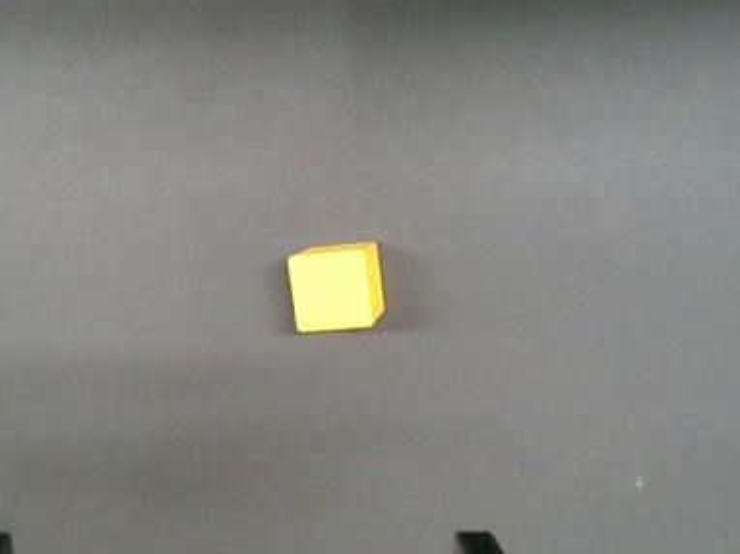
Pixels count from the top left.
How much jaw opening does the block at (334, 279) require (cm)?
5.6 cm
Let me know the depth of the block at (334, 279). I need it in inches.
18.7 in
